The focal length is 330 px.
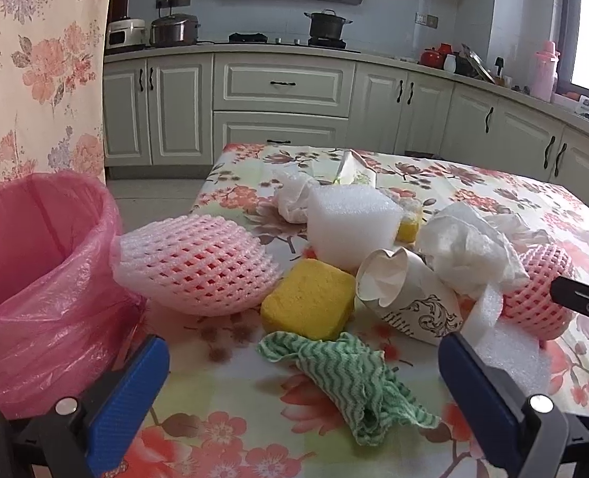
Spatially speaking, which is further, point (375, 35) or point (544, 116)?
point (375, 35)

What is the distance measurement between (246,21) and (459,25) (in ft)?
4.83

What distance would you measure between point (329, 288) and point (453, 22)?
2479mm

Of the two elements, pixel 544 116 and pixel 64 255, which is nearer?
pixel 64 255

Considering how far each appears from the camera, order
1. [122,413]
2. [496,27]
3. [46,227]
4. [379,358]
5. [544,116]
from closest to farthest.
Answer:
[122,413]
[379,358]
[46,227]
[544,116]
[496,27]

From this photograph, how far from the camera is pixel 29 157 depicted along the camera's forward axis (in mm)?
368

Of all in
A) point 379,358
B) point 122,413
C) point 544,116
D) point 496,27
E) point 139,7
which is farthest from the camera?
point 139,7

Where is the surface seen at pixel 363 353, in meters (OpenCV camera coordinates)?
(0.039, 0.065, 0.174)

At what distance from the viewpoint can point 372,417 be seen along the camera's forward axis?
0.16 m

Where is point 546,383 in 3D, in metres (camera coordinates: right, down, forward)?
(0.172, 0.099, 0.157)

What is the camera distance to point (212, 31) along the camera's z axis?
70.77 inches

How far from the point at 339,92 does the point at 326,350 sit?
1.66 meters

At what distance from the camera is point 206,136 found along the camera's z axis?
170.7 centimetres

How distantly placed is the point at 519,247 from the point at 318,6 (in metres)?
2.13

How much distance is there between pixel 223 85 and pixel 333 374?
1.69 metres

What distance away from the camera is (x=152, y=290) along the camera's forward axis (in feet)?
0.59

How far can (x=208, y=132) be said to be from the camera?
169.2 cm

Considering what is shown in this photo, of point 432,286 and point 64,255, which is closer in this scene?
point 432,286

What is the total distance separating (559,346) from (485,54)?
1963mm

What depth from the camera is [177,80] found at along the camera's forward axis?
1516mm

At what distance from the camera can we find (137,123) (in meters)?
1.63

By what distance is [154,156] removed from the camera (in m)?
1.75

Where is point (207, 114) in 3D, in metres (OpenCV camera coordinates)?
(-0.471, -0.677, 1.634)
